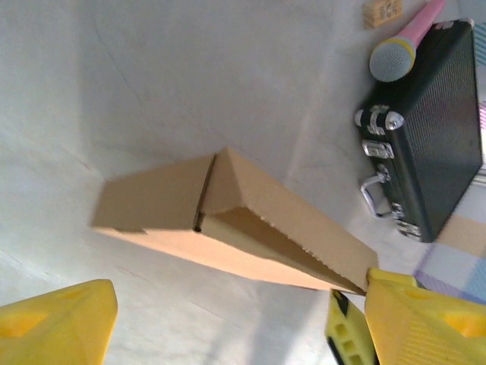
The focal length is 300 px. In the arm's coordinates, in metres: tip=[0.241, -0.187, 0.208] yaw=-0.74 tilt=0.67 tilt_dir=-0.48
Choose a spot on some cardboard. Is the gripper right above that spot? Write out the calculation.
Cardboard: at (211, 211)
Going straight down, the gripper lands at: (95, 174)
Offset right in the picture ≈ 0.017 m
Offset up in the picture ≈ 0.011 m, ignoring height (the point only appears below the landing spot because of the viewpoint)
Picture right, in the arm's axes = (cos(yaw), sin(yaw)) = (cos(-0.74), sin(-0.74)) = (0.738, -0.674)
Picture up, in the arm's axes = (-sin(yaw), cos(yaw)) = (0.674, 0.738)
Move = offset right · picture right + offset up · picture up = 0.017 · (0.738, -0.674) + 0.011 · (0.674, 0.738) = (0.020, -0.003) m
New position = tip + move = (0.241, -0.187) + (0.020, -0.003) = (0.261, -0.190) m
Distance to move = √(0.020² + (-0.003)²) = 0.02022 m
Lined up (within 0.02 m)? 0.02022 ≥ 0.02, so no
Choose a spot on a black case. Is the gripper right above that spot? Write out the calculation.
Black case: at (418, 121)
Going straight down, the gripper lands at: (95, 174)
Offset right in the picture ≈ 0.366 m
Offset up in the picture ≈ 0.025 m
Picture right, in the arm's axes = (cos(yaw), sin(yaw)) = (cos(-0.74), sin(-0.74)) = (0.738, -0.674)
Picture up, in the arm's axes = (-sin(yaw), cos(yaw)) = (0.674, 0.738)
Move = offset right · picture right + offset up · picture up = 0.366 · (0.738, -0.674) + 0.025 · (0.674, 0.738) = (0.287, -0.228) m
New position = tip + move = (0.241, -0.187) + (0.287, -0.228) = (0.528, -0.415) m
Distance to move = √(0.287² + (-0.228)²) = 0.367 m
Lined up (within 0.02 m)? 0.367 ≥ 0.02, so no
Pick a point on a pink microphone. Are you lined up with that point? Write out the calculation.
Pink microphone: at (392, 60)
Going straight down, the gripper lands at: (95, 174)
Offset right in the picture ≈ 0.344 m
Offset up in the picture ≈ 0.098 m
Picture right, in the arm's axes = (cos(yaw), sin(yaw)) = (cos(-0.74), sin(-0.74)) = (0.738, -0.674)
Picture up, in the arm's axes = (-sin(yaw), cos(yaw)) = (0.674, 0.738)
Move = offset right · picture right + offset up · picture up = 0.344 · (0.738, -0.674) + 0.098 · (0.674, 0.738) = (0.320, -0.160) m
New position = tip + move = (0.241, -0.187) + (0.320, -0.160) = (0.561, -0.347) m
Distance to move = √(0.320² + (-0.160)²) = 0.358 m
Lined up (within 0.02 m)? 0.358 ≥ 0.02, so no
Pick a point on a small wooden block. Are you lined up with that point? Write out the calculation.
Small wooden block: at (378, 11)
Going straight down, the gripper lands at: (95, 174)
Offset right in the picture ≈ 0.335 m
Offset up in the picture ≈ 0.155 m
Picture right, in the arm's axes = (cos(yaw), sin(yaw)) = (cos(-0.74), sin(-0.74)) = (0.738, -0.674)
Picture up, in the arm's axes = (-sin(yaw), cos(yaw)) = (0.674, 0.738)
Move = offset right · picture right + offset up · picture up = 0.335 · (0.738, -0.674) + 0.155 · (0.674, 0.738) = (0.352, -0.111) m
New position = tip + move = (0.241, -0.187) + (0.352, -0.111) = (0.593, -0.298) m
Distance to move = √(0.352² + (-0.111)²) = 0.369 m
Lined up (within 0.02 m)? 0.369 ≥ 0.02, so no
